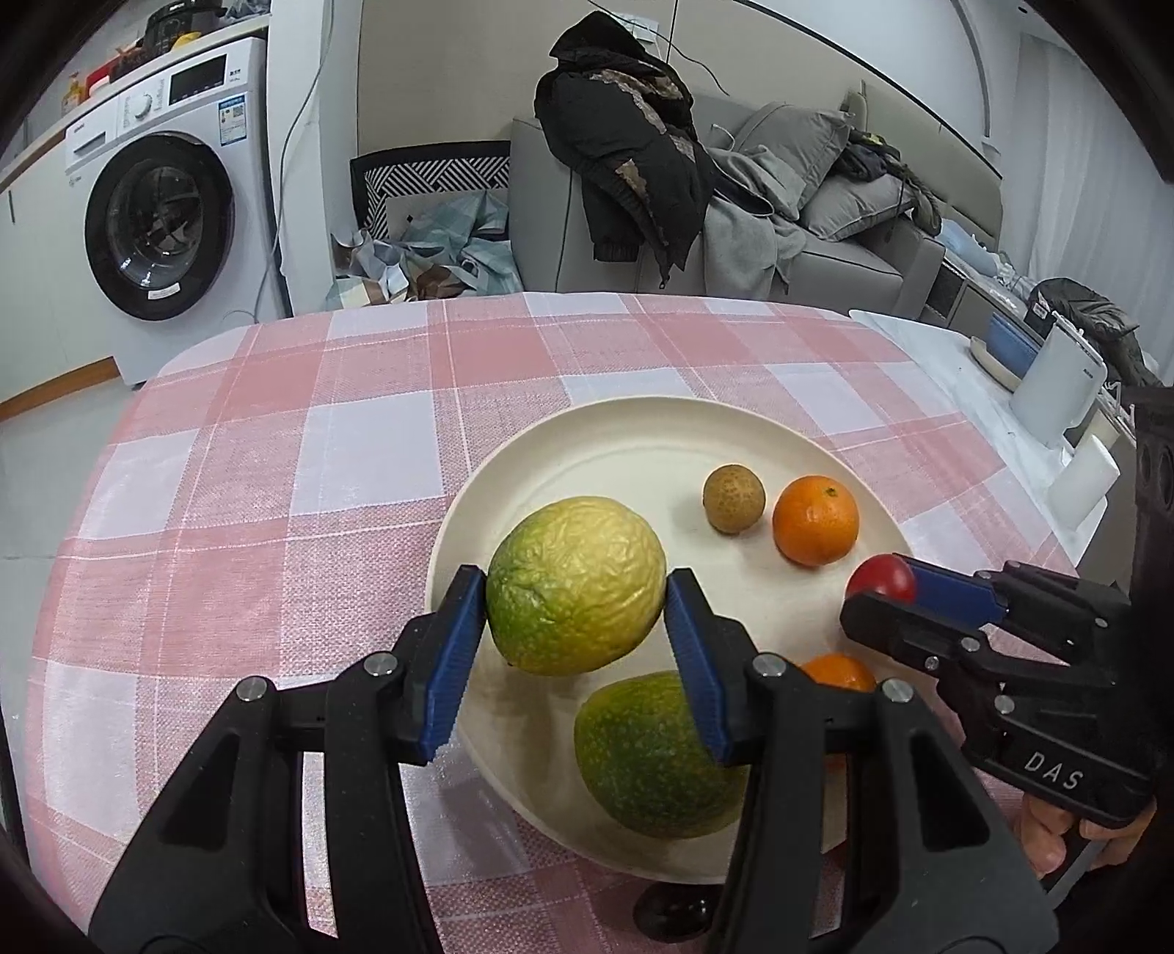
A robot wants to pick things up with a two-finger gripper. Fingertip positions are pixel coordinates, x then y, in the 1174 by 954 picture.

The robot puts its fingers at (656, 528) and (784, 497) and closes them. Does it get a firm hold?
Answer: No

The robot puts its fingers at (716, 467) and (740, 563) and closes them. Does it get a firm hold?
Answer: Yes

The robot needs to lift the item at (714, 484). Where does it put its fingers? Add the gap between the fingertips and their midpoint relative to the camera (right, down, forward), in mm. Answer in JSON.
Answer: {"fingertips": [[720, 454], [732, 583]], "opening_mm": 69, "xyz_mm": [65, 22, 183]}

